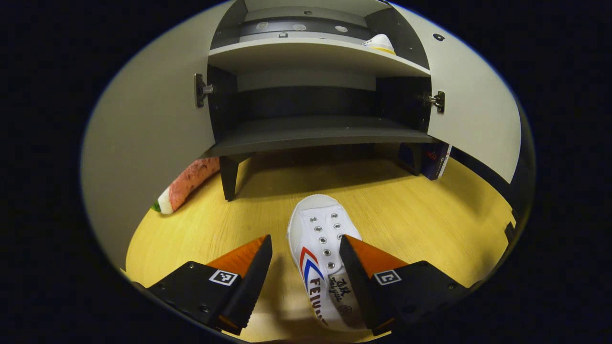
The real-world distance between the surface at (x=264, y=148) and the dark box at (x=432, y=160) is approximately 15.7 inches.
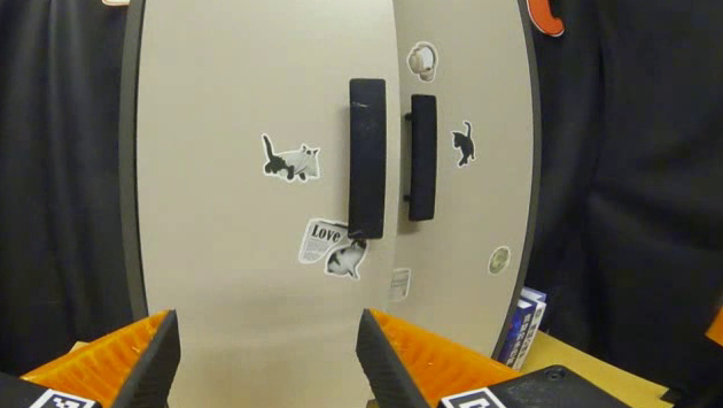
The real-world distance between the surface at (x=208, y=171) and the shoe cabinet at (x=325, y=137) is approximately 3.8 inches.
